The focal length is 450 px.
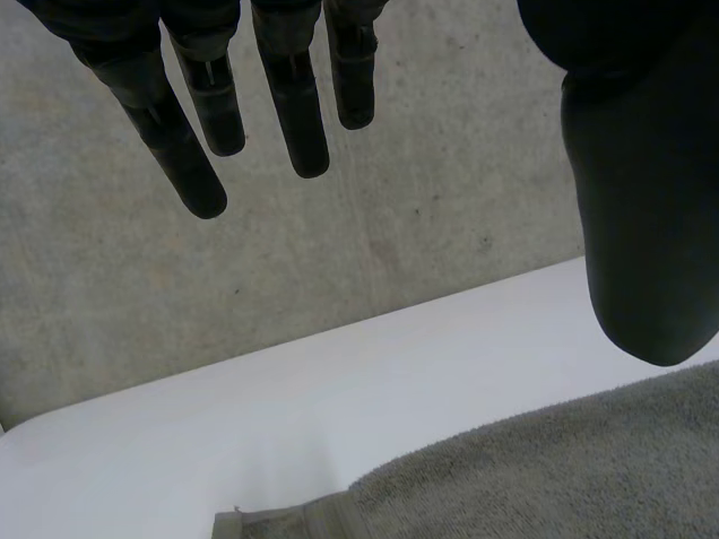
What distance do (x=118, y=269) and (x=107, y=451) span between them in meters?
0.251

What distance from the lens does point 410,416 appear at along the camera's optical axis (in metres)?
0.448

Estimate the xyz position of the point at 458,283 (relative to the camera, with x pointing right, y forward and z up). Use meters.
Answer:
(0.169, 0.758, -0.023)

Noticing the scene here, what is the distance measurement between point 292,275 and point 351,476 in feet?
1.179

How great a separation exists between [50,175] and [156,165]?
13.3cm

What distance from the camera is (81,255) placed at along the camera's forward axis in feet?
1.987

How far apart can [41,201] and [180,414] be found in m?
0.338

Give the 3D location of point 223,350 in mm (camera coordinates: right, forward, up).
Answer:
(-207, 672, -124)

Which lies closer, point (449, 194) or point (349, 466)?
point (349, 466)

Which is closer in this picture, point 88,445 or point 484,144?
point 88,445

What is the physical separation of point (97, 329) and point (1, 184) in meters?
0.222

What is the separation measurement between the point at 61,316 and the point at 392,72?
0.593 meters

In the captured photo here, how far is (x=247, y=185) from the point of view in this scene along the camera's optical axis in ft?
2.112

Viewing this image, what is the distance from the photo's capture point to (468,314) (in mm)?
661

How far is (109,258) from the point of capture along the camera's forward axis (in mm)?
614

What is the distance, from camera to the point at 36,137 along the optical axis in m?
0.570

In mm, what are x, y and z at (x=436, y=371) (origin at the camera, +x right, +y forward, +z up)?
(92, 525, -121)

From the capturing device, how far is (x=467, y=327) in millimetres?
624

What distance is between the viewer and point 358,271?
0.708 meters

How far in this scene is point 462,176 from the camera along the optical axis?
72.9 centimetres

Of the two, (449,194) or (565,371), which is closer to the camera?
(565,371)
